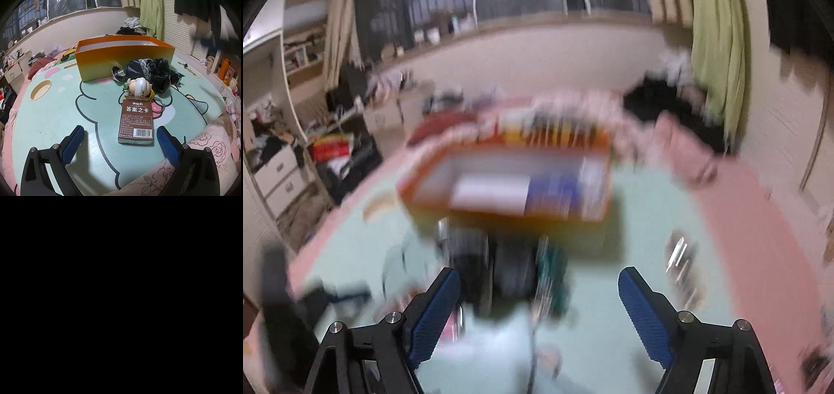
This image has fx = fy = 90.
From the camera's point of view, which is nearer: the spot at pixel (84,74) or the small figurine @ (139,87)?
The small figurine @ (139,87), by the look of it.
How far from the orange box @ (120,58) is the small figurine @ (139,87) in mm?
Straight line: 83 mm.
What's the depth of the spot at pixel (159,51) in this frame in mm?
The camera is 186 mm from the spot at pixel (159,51).
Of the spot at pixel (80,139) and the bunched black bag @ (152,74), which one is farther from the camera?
The bunched black bag @ (152,74) is the more distant one.
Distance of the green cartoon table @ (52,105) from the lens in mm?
142 mm or so.
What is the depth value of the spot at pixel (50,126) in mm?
It's roughly 115 mm from the lens.
